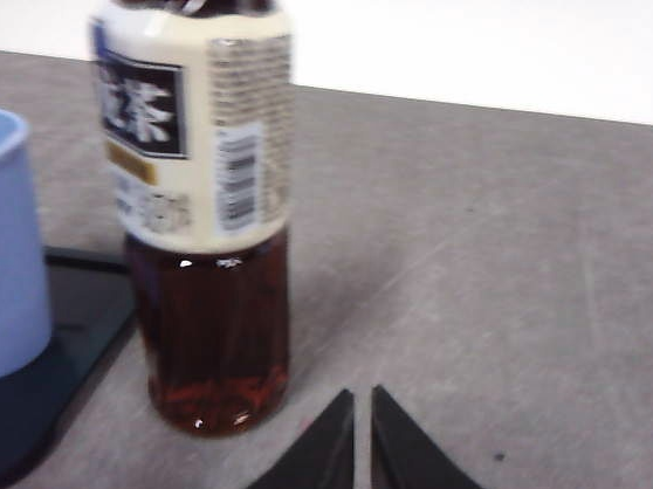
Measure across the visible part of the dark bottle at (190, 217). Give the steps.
True span: about 5.9 cm
Edges: (119, 219), (287, 216)
Span in pixels = sqrt((287 - 119)^2 + (219 - 216)^2) = 168 px
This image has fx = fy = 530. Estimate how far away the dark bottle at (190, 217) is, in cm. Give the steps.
Distance = focal length * true span / span in pixels = 530 * 5.9 / 168 = 18.6 cm
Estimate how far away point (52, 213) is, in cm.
37.4
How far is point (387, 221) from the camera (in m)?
0.414
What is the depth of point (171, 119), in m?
0.155
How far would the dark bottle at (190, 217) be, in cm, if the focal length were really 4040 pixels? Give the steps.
Distance = focal length * true span / span in pixels = 4040 * 5.9 / 168 = 141.9 cm
